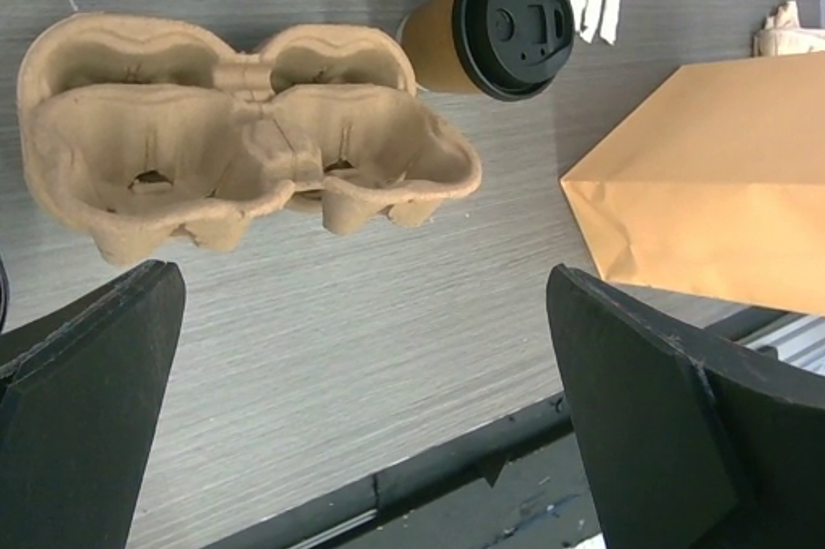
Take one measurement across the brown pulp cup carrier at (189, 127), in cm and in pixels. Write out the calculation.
Actual span ≈ 20.8 cm
Opposite edges: (23, 150), (413, 97)
Apparent span = √((413 - 23)² + (150 - 97)²) = 394 px
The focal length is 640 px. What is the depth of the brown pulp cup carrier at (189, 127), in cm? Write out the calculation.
Depth = focal length · actual span / apparent span = 640 · 20.8 / 394 = 33.8 cm
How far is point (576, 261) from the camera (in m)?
0.564
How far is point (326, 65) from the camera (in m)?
0.371
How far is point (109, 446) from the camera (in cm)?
10.8
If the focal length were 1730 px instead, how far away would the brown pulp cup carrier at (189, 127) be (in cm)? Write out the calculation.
Depth = focal length · actual span / apparent span = 1730 · 20.8 / 394 = 91.3 cm
